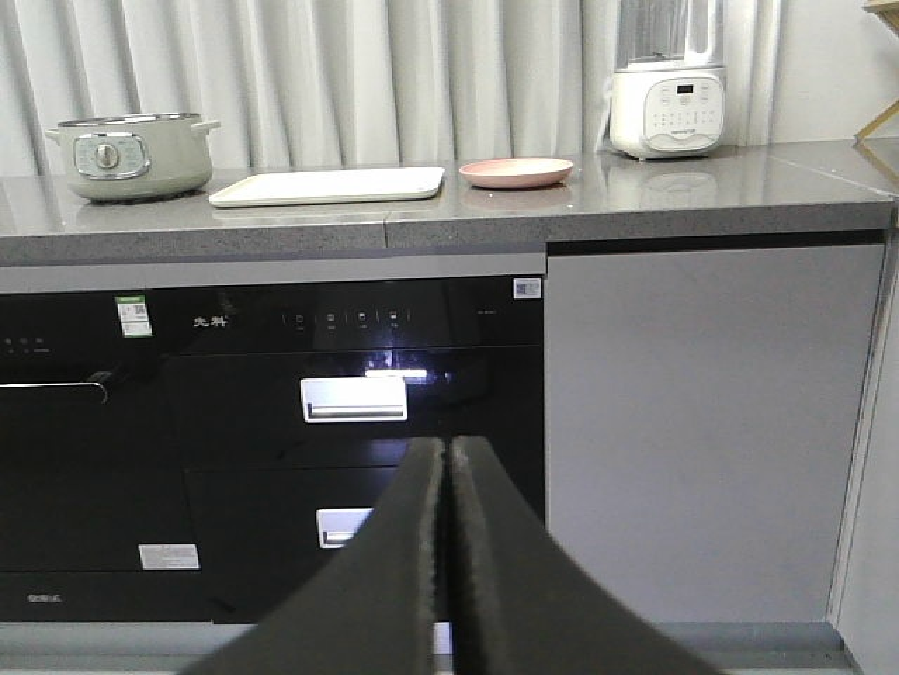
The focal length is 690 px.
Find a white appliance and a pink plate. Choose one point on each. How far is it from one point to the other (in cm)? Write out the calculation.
White appliance: at (669, 63), depth ≈ 131.4 cm
Pink plate: at (472, 172), depth ≈ 126.2 cm
Offset in the image plane ≈ 42.8 cm
Depth offset = 131.4 - 126.2 = 5.2 cm
Straight-line distance = √(offset in the image plane² + depth offset²) = √(42.8² + 5.2²) = 43.1 cm
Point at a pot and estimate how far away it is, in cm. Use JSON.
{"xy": [138, 155], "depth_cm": 116.9}
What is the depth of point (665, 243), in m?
0.97
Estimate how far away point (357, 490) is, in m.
1.15
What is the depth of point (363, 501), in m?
1.16
